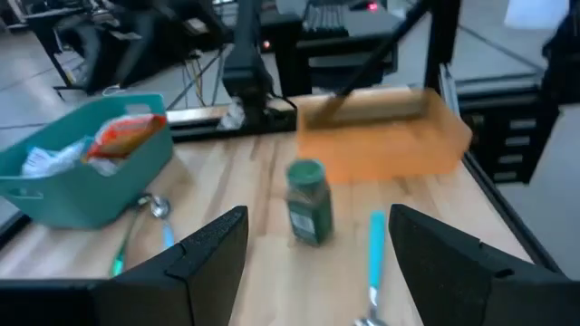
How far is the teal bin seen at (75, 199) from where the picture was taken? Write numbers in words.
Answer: four hundred eight millimetres
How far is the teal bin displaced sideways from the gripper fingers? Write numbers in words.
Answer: left: three hundred sixteen millimetres
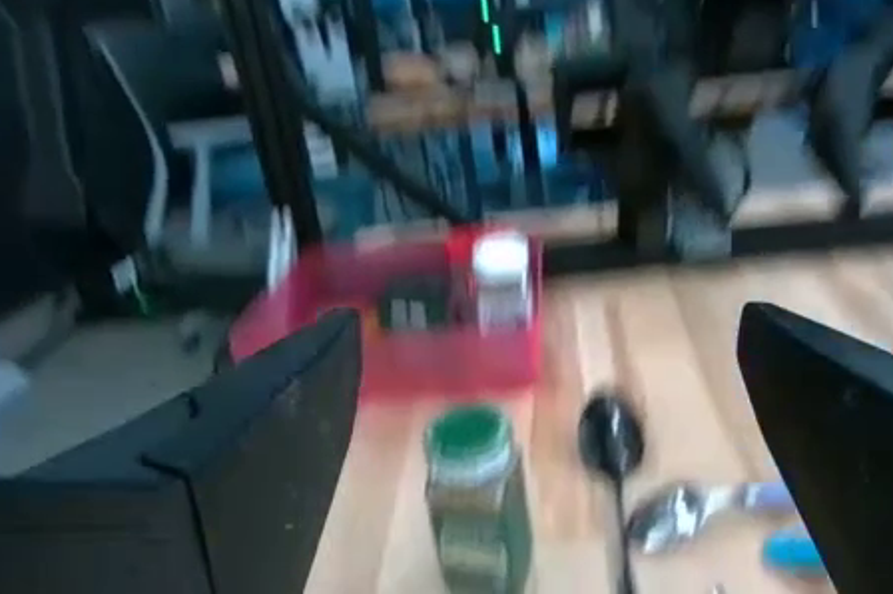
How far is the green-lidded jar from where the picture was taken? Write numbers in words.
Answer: three hundred twenty millimetres
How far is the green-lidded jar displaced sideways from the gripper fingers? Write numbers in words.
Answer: left: twenty-three millimetres
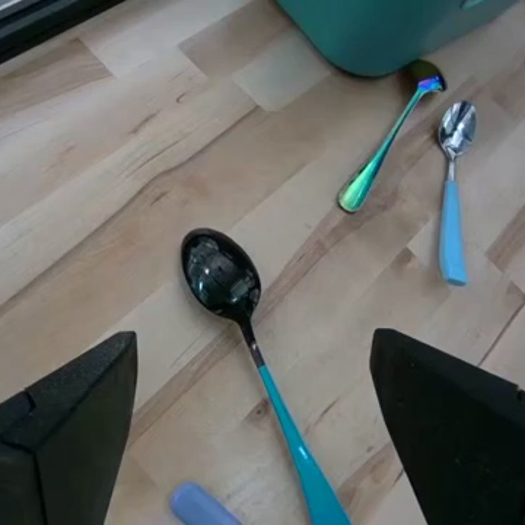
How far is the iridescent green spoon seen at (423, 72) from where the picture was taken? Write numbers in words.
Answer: three hundred seventy-six millimetres
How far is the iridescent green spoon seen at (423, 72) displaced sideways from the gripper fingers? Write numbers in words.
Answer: right: one hundred fifty-eight millimetres
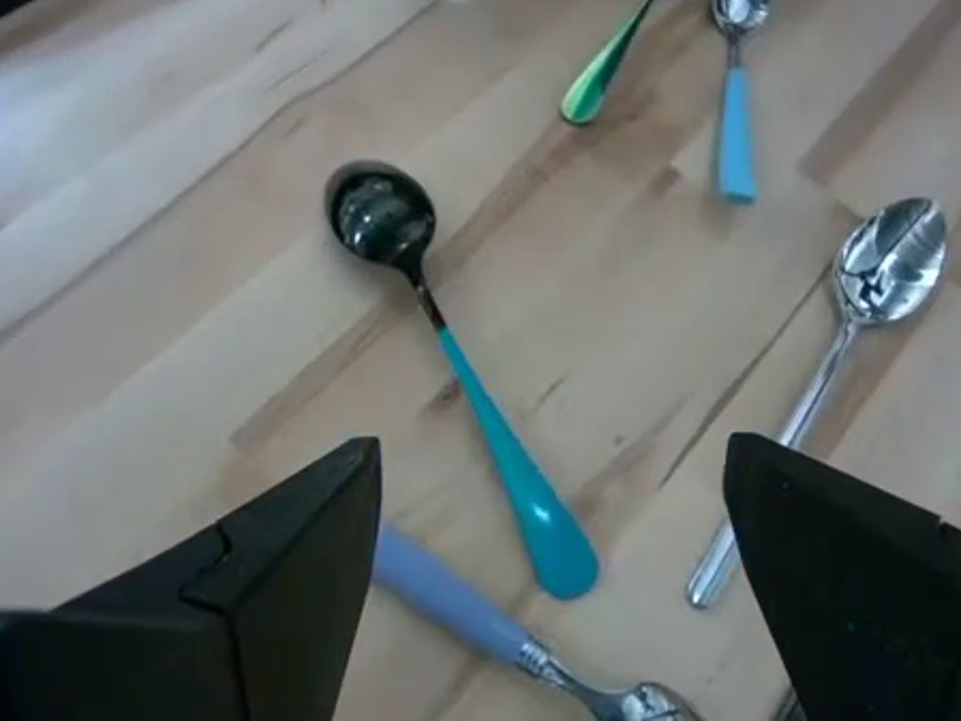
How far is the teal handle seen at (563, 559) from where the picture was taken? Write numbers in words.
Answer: two hundred forty-five millimetres
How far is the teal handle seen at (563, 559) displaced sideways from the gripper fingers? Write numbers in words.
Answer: right: fifteen millimetres
